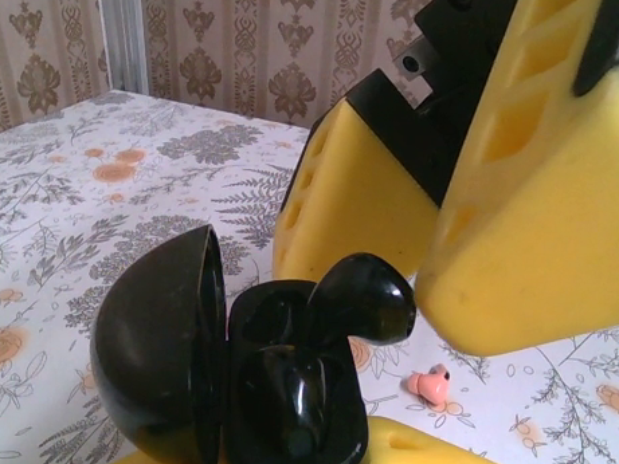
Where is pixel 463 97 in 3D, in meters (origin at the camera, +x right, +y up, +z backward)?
(0.044, 0.038, -0.153)

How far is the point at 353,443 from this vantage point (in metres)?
0.067

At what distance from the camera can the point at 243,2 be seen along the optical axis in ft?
2.200

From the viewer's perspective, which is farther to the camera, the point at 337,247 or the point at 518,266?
the point at 337,247

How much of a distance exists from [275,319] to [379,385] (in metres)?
0.226

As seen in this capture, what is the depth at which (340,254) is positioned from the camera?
5.67 inches

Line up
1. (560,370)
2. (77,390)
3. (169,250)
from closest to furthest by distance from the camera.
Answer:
1. (169,250)
2. (77,390)
3. (560,370)

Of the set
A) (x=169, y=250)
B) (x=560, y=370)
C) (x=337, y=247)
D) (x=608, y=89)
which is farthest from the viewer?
(x=560, y=370)

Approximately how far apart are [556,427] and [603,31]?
0.270m

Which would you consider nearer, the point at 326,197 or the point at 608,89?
the point at 608,89

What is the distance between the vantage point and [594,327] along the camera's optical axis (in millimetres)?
72

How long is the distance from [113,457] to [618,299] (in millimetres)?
241

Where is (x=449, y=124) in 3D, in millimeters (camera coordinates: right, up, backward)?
(43, 33, -163)

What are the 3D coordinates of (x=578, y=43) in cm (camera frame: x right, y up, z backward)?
(3.5, 2.5, -7.1)

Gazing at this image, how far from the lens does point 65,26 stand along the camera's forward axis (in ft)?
2.176

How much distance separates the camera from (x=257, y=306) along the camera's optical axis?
0.091 m

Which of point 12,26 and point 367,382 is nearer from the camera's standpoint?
point 367,382

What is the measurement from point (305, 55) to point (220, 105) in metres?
0.153

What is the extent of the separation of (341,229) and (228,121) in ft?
1.739

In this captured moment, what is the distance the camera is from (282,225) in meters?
0.157

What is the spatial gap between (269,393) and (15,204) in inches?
17.68

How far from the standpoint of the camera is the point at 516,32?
0.087 m

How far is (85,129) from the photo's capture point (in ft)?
1.950
